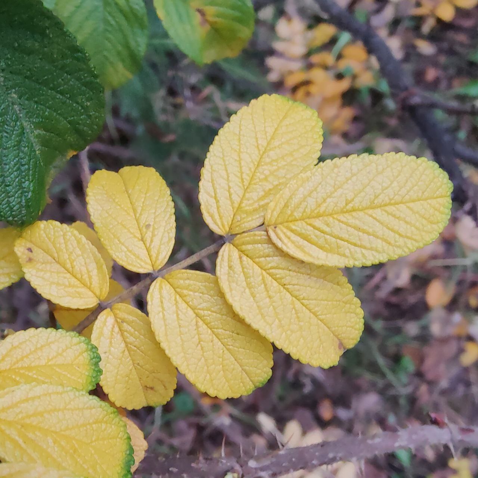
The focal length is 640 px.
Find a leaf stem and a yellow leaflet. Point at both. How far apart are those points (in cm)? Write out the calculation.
Leaf stem: pixel (149, 282), depth ≈ 15.8 cm
Yellow leaflet: pixel (361, 210), depth ≈ 14.5 cm
Offset across the image ≈ 5.3 cm
Depth offset = 15.8 - 14.5 = 1.3 cm
Total distance = √(offset across the image² + depth offset²) = √(5.3² + 1.3²) = 5.5 cm
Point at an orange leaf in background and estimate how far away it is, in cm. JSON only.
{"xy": [322, 35], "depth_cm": 36.5}
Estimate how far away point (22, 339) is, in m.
0.148
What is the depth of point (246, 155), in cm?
15.1
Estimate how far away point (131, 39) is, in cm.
16.7
